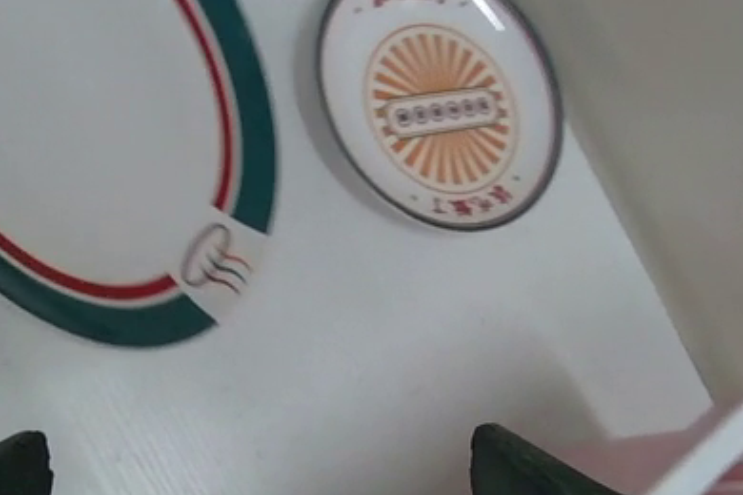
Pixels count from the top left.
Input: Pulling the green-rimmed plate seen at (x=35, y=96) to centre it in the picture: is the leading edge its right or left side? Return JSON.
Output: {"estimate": "right"}
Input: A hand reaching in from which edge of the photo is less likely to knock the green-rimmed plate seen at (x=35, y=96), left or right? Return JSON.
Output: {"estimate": "right"}
